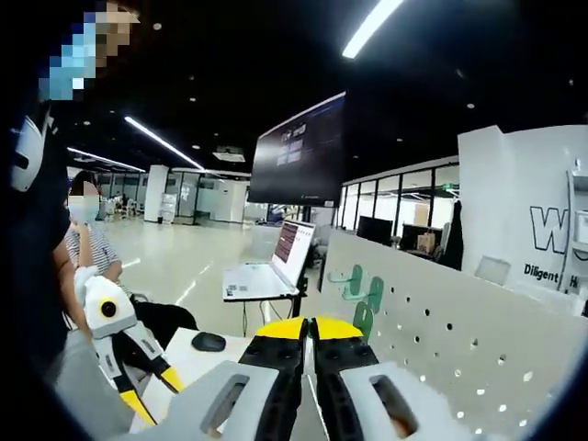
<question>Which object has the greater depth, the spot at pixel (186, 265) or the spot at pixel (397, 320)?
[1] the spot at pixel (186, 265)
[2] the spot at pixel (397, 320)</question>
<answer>1</answer>
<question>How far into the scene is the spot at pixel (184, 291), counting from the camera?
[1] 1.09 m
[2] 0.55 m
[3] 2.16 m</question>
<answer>3</answer>
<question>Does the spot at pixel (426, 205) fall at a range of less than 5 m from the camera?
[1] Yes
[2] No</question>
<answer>1</answer>
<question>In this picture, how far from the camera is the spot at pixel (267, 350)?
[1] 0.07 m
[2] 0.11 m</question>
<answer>1</answer>
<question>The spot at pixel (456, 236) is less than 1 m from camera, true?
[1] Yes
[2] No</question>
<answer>2</answer>
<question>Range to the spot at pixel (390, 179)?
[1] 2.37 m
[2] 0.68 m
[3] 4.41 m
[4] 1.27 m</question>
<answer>3</answer>
